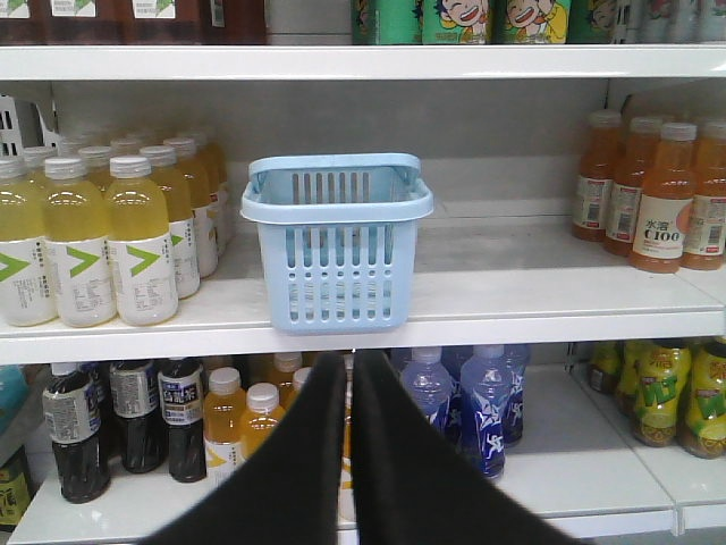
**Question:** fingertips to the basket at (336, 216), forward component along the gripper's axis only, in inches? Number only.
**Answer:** 16

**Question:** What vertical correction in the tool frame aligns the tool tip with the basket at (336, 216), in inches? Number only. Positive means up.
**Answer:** -4

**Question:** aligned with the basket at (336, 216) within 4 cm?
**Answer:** No

